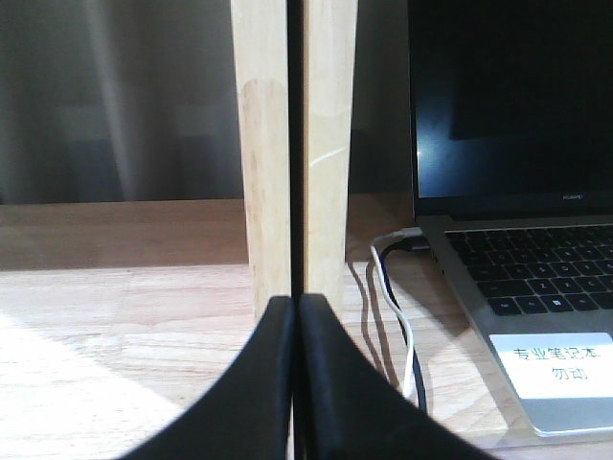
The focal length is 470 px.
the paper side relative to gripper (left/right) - right
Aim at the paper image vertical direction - down
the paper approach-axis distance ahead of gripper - 12.8cm
